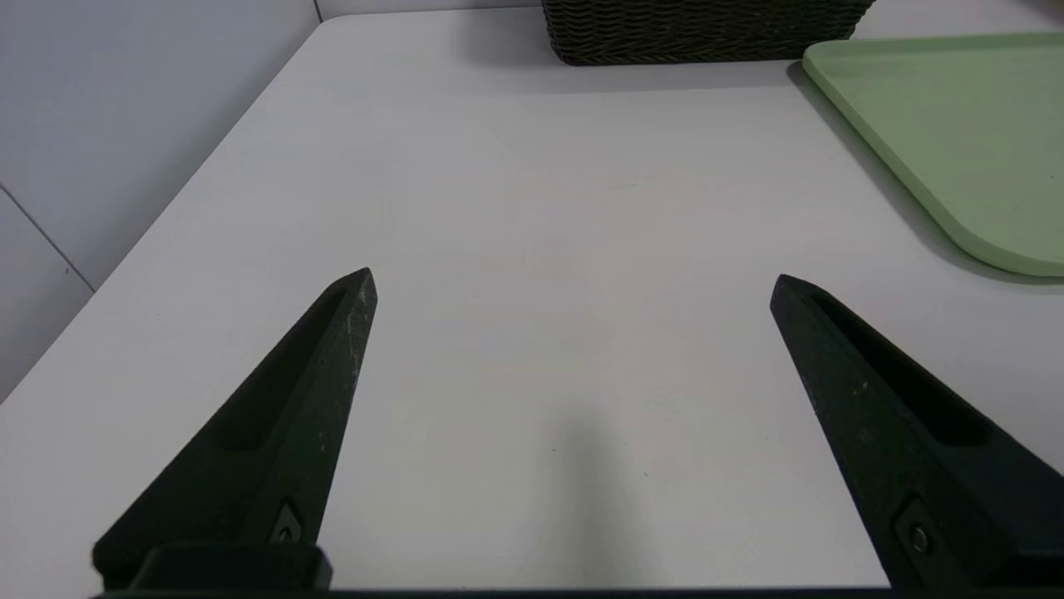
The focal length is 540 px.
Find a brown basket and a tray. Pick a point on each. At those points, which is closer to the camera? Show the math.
Brown basket: at (608, 32), depth ≈ 41.3 cm
Tray: at (951, 101), depth ≈ 36.6 cm
Comparison: 36.6 < 41.3
Closer: tray
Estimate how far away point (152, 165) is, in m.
0.335
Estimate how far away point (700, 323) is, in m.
0.235
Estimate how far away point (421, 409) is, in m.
0.211
